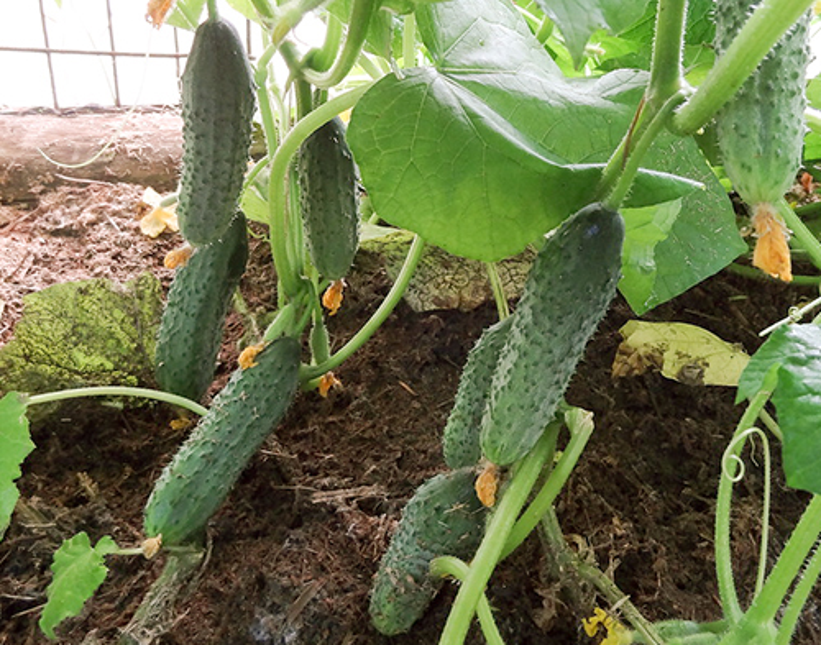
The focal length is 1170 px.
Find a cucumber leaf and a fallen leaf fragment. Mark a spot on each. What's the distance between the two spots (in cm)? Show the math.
Cucumber leaf: pixel (74, 578), depth ~ 50.4 cm
Fallen leaf fragment: pixel (678, 353), depth ~ 64.6 cm
Offset in the image plane ~ 30.6 cm
Depth offset = 64.6 - 50.4 = 14.2 cm
Total distance = sqrt(offset in the image plane**2 + depth offset**2) = sqrt(30.6**2 + 14.2**2) = 33.7 cm
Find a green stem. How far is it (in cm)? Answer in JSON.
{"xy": [726, 503], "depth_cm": 50.8}
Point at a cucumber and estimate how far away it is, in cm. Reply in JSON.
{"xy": [552, 329], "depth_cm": 45.0}
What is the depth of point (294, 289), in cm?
57.7
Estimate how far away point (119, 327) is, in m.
0.650
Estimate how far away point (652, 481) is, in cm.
60.8
